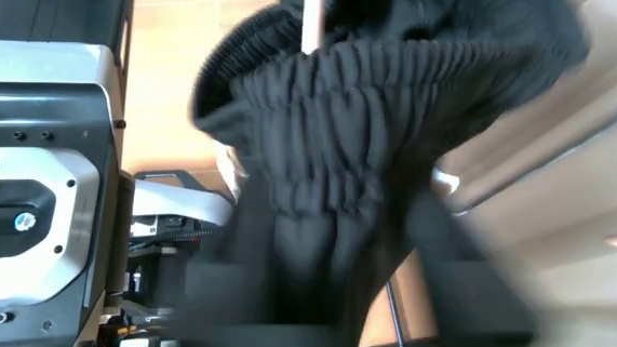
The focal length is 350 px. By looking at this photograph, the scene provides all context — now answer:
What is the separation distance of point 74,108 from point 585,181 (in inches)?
33.02

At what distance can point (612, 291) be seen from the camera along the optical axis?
2.224 feet

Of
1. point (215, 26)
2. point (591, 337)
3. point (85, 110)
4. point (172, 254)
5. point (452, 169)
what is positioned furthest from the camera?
point (215, 26)

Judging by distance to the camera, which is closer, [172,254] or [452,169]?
[172,254]

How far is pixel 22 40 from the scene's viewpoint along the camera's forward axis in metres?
0.357

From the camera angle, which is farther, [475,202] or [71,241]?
[475,202]

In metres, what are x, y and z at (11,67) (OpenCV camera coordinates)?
(-0.299, -0.107, 0.342)

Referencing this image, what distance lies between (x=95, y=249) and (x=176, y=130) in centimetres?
102.3

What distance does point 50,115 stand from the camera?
0.353 metres

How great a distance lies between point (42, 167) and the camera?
1.062 ft

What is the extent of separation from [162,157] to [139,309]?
565 mm

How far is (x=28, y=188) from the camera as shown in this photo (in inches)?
12.60

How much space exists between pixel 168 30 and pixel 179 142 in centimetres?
52.6

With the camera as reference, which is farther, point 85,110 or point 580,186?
point 580,186

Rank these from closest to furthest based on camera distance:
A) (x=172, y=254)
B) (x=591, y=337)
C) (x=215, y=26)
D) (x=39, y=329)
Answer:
(x=39, y=329)
(x=591, y=337)
(x=172, y=254)
(x=215, y=26)

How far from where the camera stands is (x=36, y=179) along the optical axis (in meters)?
0.319

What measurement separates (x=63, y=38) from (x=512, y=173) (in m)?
0.920

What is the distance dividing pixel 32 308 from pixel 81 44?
10.32 inches

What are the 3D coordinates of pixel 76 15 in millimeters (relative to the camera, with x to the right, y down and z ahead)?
(-258, -176, 378)

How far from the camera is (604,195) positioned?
2.149 feet

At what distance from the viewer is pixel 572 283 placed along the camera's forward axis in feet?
2.437

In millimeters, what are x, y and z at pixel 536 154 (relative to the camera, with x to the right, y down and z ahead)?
(513, -44, 776)

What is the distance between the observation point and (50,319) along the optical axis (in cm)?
29.6
